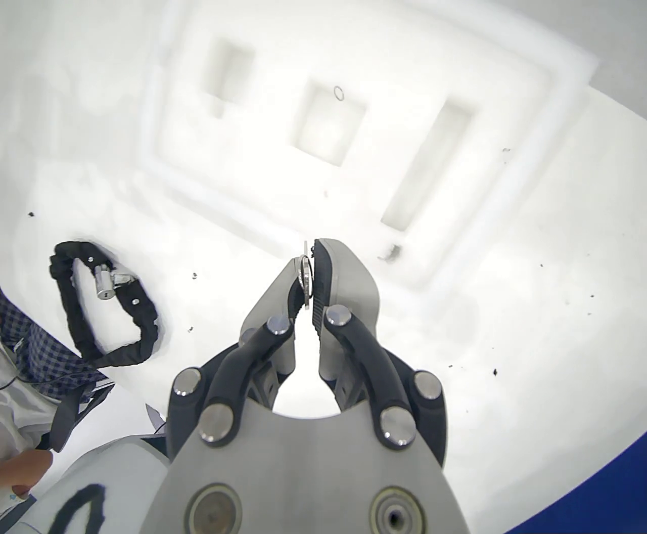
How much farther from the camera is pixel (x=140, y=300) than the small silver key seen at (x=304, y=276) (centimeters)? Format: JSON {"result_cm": 21}
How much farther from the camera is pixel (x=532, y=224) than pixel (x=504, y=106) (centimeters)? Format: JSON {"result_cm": 4}
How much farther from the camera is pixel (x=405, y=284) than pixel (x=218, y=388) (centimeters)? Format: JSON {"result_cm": 13}
